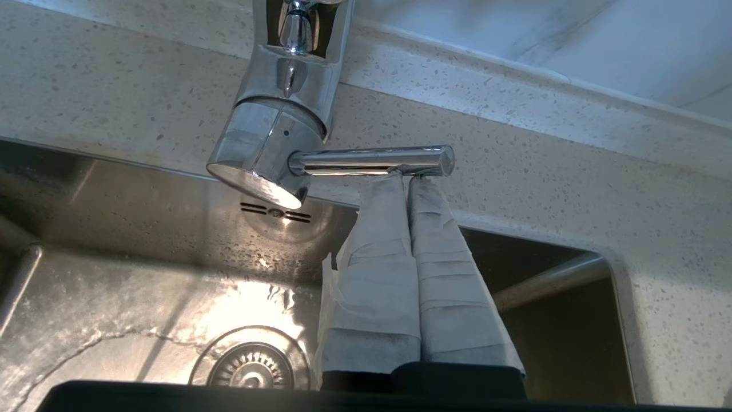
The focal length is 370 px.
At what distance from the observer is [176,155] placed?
22.3cm

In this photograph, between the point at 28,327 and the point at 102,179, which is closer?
the point at 102,179

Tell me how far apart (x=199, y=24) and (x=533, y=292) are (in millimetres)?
359

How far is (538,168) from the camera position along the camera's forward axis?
0.29 metres

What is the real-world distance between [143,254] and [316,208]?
9.17 inches

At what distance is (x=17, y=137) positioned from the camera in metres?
0.21

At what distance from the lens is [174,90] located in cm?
23.8

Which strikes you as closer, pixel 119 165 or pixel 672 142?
pixel 119 165

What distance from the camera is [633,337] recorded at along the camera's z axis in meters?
0.26

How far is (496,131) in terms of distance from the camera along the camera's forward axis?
0.29 meters

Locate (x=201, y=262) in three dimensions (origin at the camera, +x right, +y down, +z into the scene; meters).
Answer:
(-0.173, 0.057, 0.382)

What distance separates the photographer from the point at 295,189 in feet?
0.56

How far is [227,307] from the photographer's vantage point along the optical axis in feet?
1.31

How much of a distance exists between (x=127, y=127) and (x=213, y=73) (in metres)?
0.07

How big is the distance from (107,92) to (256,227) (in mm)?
130

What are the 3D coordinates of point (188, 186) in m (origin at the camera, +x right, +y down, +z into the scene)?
(-0.119, -0.014, 0.242)

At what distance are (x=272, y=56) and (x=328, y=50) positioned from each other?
2.7cm

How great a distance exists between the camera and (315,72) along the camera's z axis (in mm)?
173

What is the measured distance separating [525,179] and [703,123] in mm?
152

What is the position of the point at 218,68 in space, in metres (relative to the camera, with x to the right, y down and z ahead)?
(-0.103, -0.095, 0.251)
